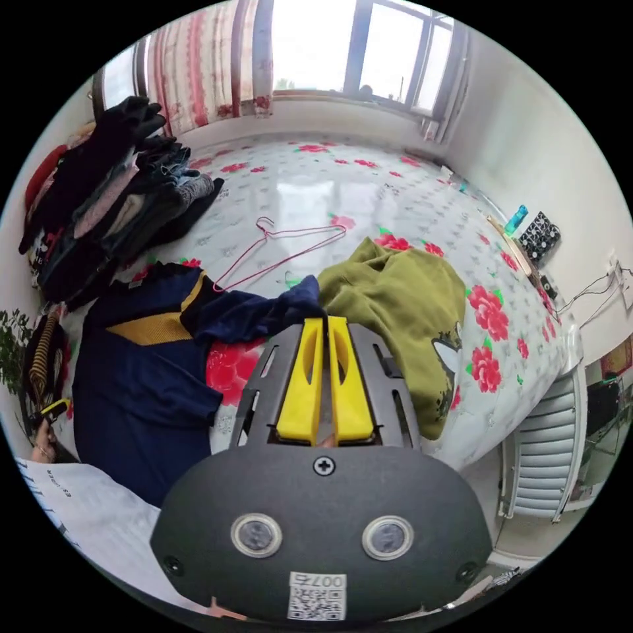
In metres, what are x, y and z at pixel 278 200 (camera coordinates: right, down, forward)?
(-0.137, -0.426, 0.552)

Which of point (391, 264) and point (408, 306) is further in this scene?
point (391, 264)

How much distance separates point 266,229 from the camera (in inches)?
18.91

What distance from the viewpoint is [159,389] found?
10.51 inches

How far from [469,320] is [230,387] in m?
0.59

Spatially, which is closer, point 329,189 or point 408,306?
point 408,306

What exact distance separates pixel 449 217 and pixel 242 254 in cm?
86.6

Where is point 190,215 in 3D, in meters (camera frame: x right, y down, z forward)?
(-0.397, -0.335, 0.437)

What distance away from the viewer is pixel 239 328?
0.34 metres

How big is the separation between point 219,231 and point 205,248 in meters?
0.08

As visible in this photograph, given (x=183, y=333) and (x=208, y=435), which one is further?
(x=183, y=333)

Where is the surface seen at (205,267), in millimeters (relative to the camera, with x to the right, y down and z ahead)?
(-289, -143, 411)

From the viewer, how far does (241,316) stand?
0.34 meters

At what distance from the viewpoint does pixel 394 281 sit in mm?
328

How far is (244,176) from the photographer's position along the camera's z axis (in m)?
0.64

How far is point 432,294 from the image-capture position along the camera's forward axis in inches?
13.42

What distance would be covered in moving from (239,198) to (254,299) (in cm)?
48.7

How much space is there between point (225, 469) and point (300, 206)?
0.66m

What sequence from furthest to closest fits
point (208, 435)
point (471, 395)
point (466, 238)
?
1. point (466, 238)
2. point (471, 395)
3. point (208, 435)

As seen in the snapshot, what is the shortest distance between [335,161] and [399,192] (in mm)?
404

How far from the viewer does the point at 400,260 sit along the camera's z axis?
38.2 centimetres

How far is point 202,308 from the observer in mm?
336

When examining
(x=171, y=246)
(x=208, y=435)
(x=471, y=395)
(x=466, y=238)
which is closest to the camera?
(x=208, y=435)
